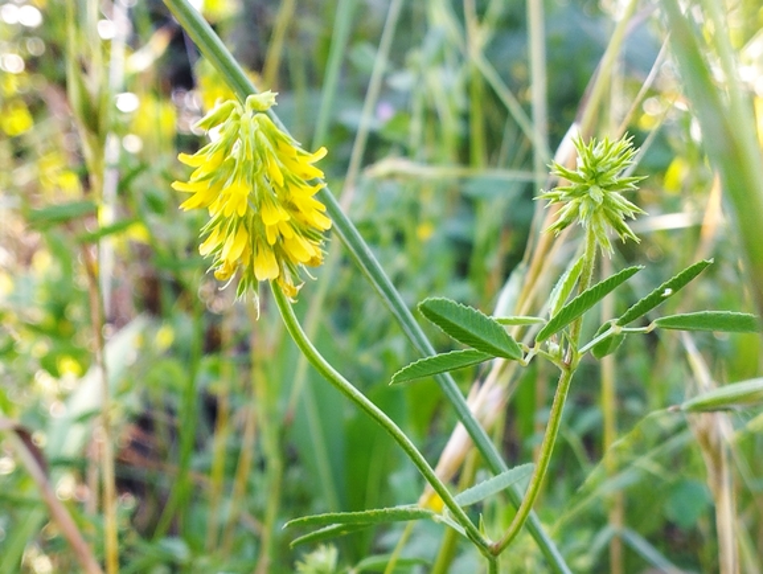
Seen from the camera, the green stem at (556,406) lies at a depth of 15.7 centimeters.
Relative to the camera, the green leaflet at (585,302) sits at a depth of 15.3 centimeters.
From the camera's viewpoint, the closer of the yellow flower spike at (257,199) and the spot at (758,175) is the spot at (758,175).
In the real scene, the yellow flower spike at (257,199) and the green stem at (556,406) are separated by 4.9 centimeters, point to point.
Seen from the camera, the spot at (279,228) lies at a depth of 15.6 centimeters.
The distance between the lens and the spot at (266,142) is 15.4 centimeters.
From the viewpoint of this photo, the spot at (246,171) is 15.3 centimeters away.
